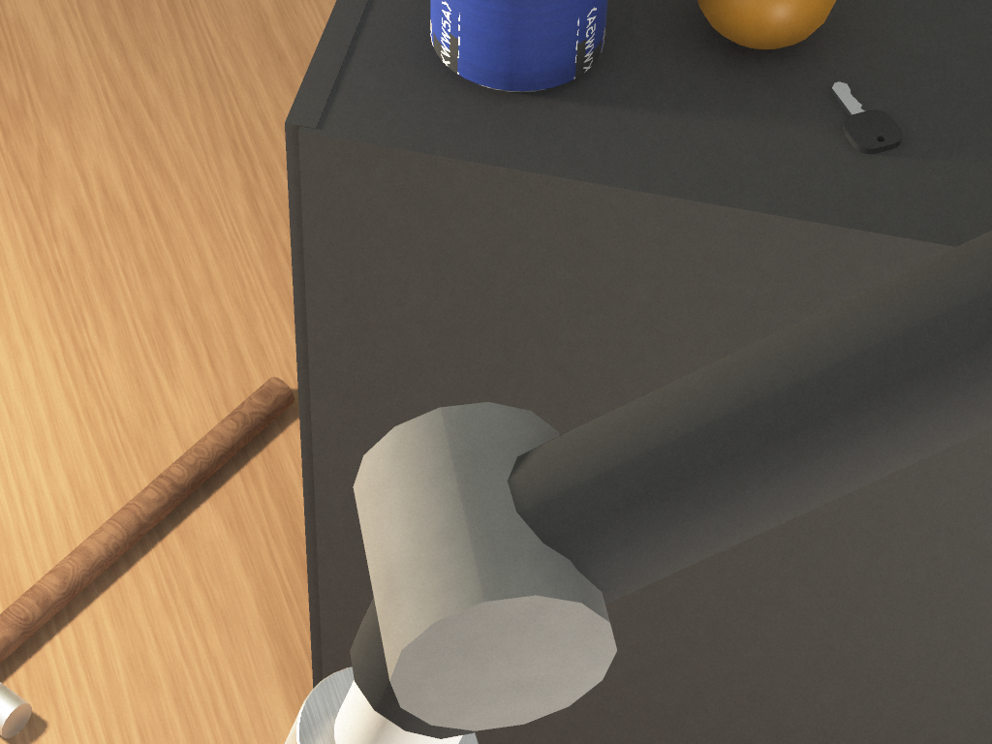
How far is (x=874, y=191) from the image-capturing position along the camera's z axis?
3.564 ft

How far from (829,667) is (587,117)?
1.280ft

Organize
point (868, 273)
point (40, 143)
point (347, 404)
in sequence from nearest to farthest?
point (868, 273)
point (347, 404)
point (40, 143)

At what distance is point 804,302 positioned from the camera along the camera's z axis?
43.75 inches

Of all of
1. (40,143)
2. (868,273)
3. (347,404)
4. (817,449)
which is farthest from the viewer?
(40,143)

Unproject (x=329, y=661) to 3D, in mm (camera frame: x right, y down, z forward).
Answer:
(-104, 181, 1433)

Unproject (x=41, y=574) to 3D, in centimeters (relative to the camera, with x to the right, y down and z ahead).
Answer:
(-31.4, 14.0, 158.3)

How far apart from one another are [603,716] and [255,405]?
0.392 meters

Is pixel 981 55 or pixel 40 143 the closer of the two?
pixel 981 55

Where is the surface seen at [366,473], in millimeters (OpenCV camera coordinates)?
(-50, 39, 883)

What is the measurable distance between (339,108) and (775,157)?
8.34 inches

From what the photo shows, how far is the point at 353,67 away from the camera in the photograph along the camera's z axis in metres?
1.133

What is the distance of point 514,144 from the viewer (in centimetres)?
110.0

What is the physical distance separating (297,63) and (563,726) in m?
0.738

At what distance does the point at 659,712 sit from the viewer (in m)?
1.395

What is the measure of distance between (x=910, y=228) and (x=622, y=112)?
152mm

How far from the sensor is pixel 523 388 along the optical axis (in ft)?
3.947

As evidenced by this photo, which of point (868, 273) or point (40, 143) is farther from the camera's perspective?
point (40, 143)

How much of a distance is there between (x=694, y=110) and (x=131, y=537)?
24.77 inches

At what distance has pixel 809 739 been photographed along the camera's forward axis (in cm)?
138.1

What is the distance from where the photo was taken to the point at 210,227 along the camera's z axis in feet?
5.948

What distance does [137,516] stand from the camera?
1.589 meters

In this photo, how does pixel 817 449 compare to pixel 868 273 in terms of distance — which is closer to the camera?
pixel 817 449
